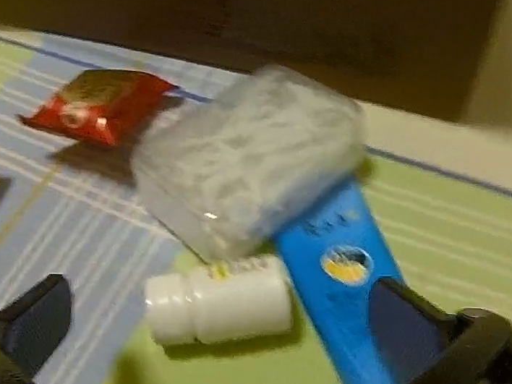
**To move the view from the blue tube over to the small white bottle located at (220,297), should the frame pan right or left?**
Left

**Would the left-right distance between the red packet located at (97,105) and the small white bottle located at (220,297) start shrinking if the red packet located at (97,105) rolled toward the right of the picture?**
Yes

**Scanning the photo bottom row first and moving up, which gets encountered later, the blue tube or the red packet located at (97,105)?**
The red packet

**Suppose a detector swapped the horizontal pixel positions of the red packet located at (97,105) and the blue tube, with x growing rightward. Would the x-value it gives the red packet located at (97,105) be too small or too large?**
Too large

